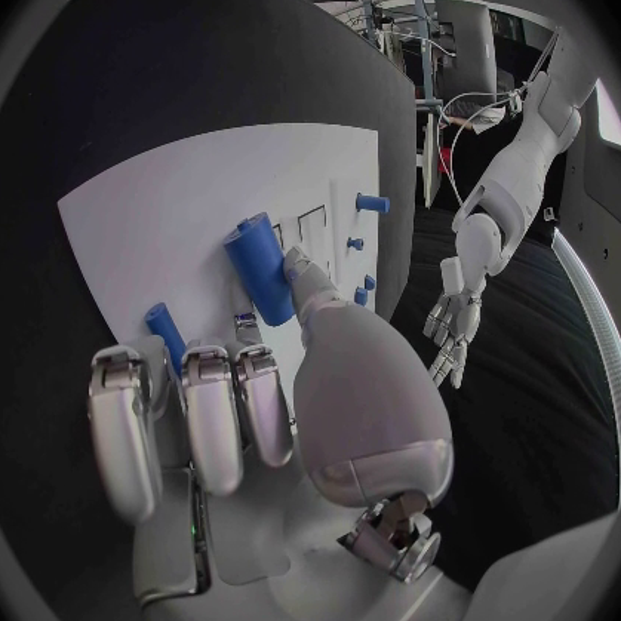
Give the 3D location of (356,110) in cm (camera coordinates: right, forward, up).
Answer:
(6.7, 22.6, 22.7)

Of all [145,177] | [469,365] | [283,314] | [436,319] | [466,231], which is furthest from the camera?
[469,365]

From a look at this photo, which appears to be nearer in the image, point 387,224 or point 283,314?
point 283,314

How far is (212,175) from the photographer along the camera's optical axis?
11.3cm

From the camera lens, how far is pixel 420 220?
6.032ft

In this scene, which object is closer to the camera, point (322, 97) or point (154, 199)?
point (154, 199)

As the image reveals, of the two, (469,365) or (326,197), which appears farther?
(469,365)

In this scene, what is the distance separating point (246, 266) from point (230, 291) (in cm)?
3.2

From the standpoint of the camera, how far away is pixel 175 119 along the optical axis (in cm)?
8.4

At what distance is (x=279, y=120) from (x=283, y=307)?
0.130m

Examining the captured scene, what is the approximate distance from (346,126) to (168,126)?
0.690ft

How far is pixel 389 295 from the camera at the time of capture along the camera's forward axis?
54.5 centimetres

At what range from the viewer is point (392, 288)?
22.04 inches

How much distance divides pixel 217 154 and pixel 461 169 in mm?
2472

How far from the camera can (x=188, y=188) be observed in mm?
103

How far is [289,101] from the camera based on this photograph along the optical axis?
0.145 metres

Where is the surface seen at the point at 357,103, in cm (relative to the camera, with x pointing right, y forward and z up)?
(7.1, 22.5, 24.0)

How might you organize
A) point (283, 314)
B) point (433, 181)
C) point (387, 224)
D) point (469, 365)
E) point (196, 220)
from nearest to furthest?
point (196, 220) < point (283, 314) < point (387, 224) < point (469, 365) < point (433, 181)

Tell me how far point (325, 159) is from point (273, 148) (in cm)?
7.4

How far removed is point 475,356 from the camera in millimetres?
764

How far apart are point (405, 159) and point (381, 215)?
218 millimetres

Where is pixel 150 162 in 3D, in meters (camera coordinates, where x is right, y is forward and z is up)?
(-0.091, 0.080, 0.070)

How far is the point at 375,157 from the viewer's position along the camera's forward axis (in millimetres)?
291
